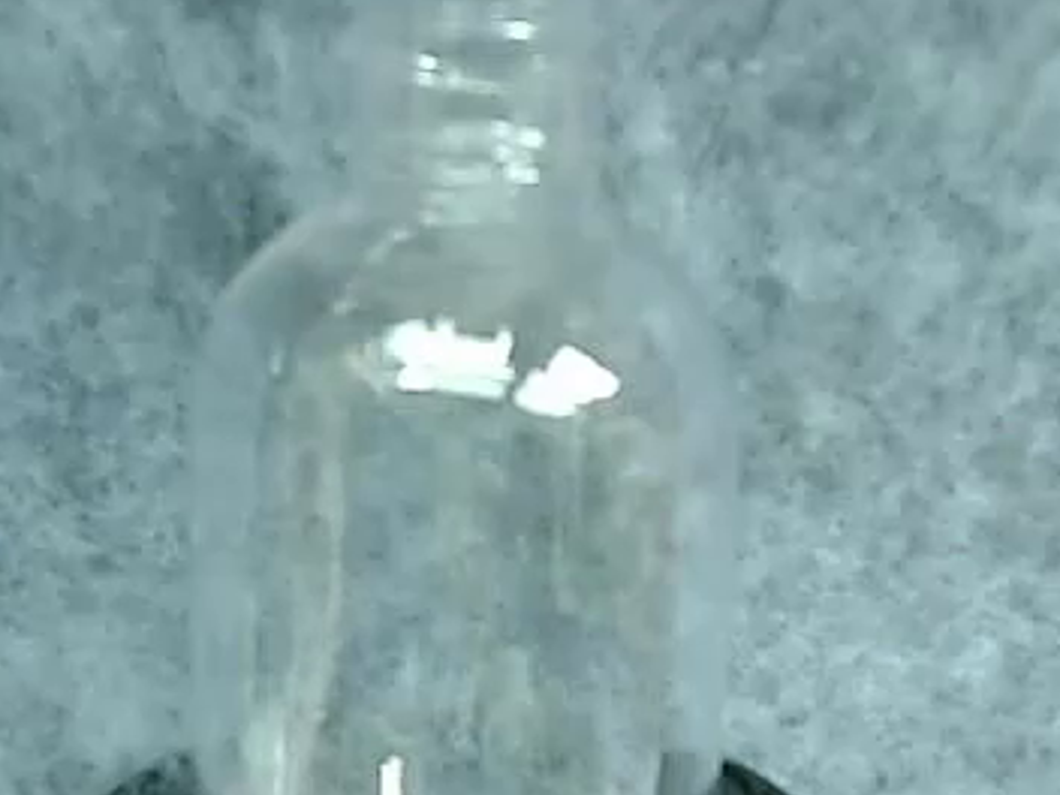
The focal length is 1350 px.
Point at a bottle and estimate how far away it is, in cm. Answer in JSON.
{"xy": [462, 453], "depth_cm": 11.0}
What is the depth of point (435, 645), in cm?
11.3
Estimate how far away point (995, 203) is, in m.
0.118
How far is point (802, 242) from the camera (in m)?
0.118
